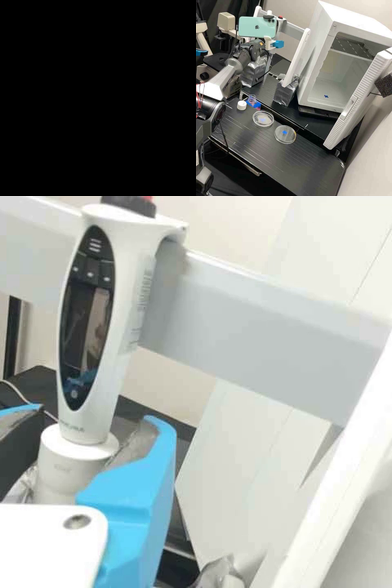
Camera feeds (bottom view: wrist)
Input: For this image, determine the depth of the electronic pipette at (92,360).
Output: roughly 14.6 centimeters
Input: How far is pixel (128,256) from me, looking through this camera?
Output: roughly 13.5 centimeters
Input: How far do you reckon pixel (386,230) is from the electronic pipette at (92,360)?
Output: roughly 22.5 centimeters
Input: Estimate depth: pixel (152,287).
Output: roughly 17.1 centimeters
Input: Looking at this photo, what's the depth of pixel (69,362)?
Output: roughly 14.8 centimeters
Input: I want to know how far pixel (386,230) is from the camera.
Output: roughly 25.0 centimeters
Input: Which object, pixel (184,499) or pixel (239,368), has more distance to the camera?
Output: pixel (184,499)
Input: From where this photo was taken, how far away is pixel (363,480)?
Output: roughly 16.0 centimeters
